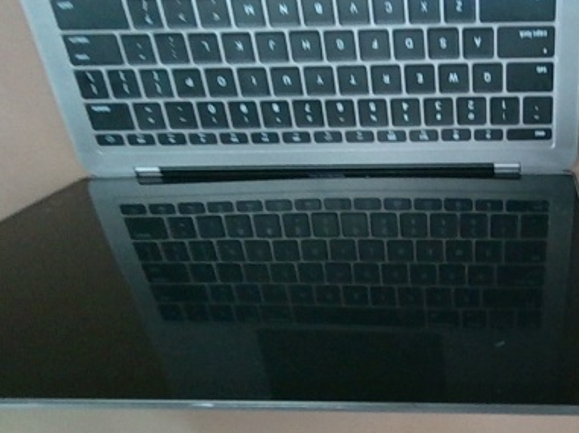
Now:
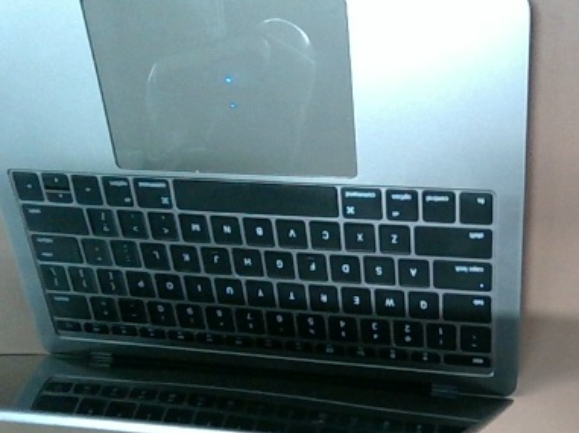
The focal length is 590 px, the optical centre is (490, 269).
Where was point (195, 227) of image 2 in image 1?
[248, 9]
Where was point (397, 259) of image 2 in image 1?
[462, 28]
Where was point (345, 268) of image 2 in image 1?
[409, 43]
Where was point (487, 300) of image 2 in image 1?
[549, 66]
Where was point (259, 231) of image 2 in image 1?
[318, 9]
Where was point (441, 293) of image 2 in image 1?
[505, 63]
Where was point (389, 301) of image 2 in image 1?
[453, 76]
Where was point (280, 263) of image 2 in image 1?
[340, 44]
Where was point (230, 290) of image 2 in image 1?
[287, 80]
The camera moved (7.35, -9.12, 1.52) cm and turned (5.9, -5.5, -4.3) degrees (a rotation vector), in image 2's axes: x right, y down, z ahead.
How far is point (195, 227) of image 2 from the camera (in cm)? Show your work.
Same point in image 1: (248, 9)
Lens distortion: small
Corrected for the turn = (248, 9) rotated by (-5.9, 5.5, 4.3) degrees = (336, 72)
Shift in y = 72 - 227 = -155 px
Pixels from centre = 72 - 269 = -197 px
Depth = (focal length × move down - pixels from centre × move ahead) / shift = (590 × (-9.12) - (-197) × 1.52) / (-155) = (-5380.8 - (-299.44)) / (-155) = -5081.36 / (-155) = 32.8 cm
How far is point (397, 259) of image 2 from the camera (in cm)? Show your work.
Same point in image 1: (462, 28)
Lens distortion: small
Corrected for the turn = (462, 28) rotated by (-5.9, 5.5, 4.3) degrees = (534, 97)
Shift in y = 97 - 259 = -162 px
Pixels from centre = 97 - 269 = -172 px
Depth = (focal length × move down - pixels from centre × move ahead) / shift = (590 × (-9.12) - (-172) × 1.52) / (-162) = (-5380.8 - (-261.44)) / (-162) = -5119.36 / (-162) = 31.6 cm
